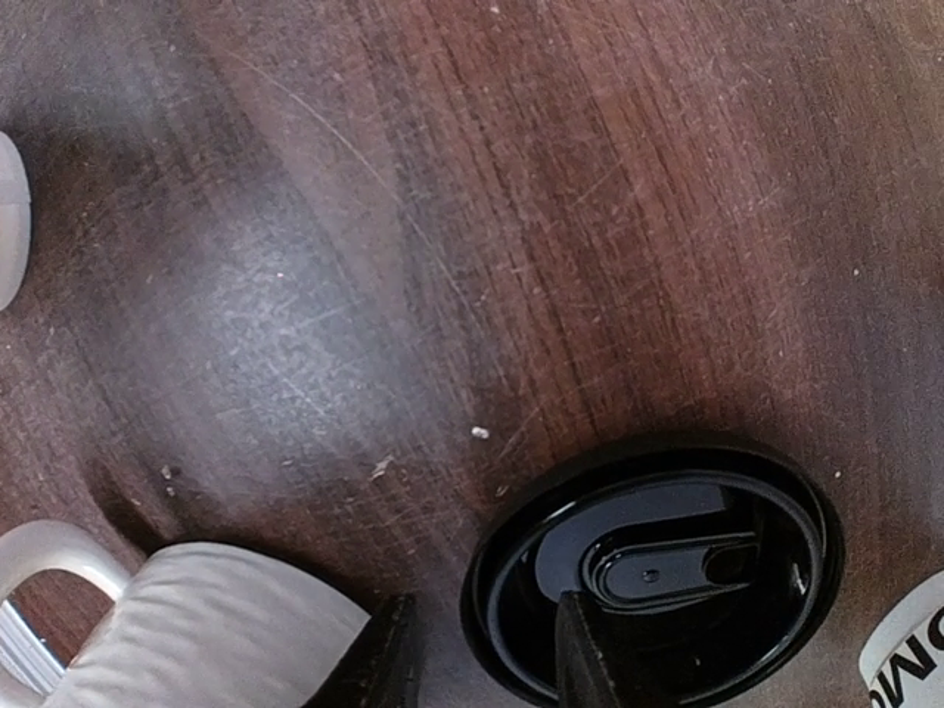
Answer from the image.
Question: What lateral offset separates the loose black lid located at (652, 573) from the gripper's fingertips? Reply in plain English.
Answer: The off-center distance of the loose black lid located at (652, 573) from the gripper centerline is 1.6 inches right.

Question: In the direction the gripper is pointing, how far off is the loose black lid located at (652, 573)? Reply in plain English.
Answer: The forward distance from the fingertips along the gripper's axis to the loose black lid located at (652, 573) is 0.6 inches.

